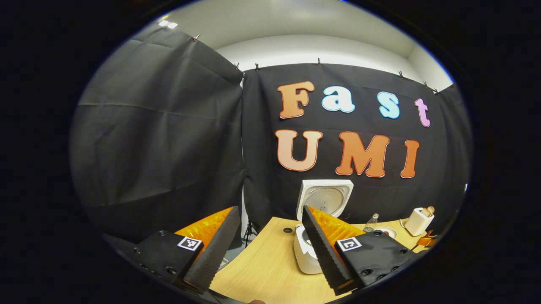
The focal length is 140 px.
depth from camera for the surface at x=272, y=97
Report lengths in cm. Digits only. 96
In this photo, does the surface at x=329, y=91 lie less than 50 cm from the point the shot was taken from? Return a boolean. False
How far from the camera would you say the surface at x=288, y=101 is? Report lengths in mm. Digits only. 913
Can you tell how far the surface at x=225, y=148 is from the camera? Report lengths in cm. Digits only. 88
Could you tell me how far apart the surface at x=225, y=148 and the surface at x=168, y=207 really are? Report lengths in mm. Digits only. 566
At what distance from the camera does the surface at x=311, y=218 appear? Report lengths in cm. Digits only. 11
